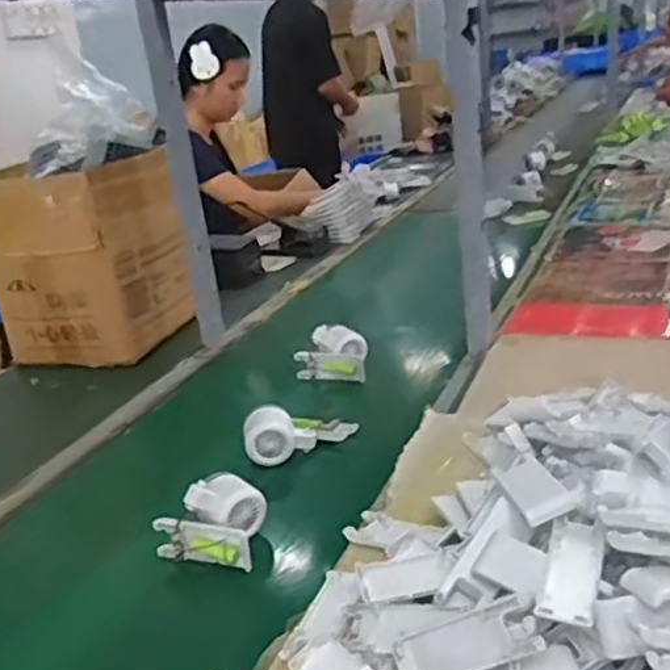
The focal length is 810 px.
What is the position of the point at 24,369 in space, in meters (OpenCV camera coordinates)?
(-0.493, 0.055, 1.277)

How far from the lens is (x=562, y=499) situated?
596 millimetres

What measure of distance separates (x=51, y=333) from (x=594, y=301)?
2.752ft

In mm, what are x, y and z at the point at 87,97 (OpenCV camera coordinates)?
(-386, -369, 1265)

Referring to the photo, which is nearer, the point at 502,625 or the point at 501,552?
the point at 502,625

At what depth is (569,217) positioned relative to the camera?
5.874 feet

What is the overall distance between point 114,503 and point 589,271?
34.91 inches

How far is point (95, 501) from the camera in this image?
126.3 centimetres

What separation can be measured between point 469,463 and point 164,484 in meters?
0.653

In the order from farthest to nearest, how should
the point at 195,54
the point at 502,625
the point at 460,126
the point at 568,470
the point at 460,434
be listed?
the point at 195,54, the point at 460,126, the point at 460,434, the point at 568,470, the point at 502,625

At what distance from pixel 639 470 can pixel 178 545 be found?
1.406 ft

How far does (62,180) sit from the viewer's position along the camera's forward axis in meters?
1.171

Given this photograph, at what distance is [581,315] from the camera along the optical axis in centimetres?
121.1

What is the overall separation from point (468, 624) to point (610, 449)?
195 mm

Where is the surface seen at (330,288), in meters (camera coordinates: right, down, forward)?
(-0.011, -0.109, 1.901)

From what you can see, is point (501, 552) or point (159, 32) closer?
point (501, 552)

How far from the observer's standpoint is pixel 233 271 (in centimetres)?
149.3

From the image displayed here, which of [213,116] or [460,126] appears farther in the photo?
[213,116]

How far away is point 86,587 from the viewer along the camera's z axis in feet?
4.030

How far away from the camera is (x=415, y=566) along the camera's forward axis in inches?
26.28

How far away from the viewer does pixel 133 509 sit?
129.3cm

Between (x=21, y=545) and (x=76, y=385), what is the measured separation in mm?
253

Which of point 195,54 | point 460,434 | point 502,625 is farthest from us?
point 195,54
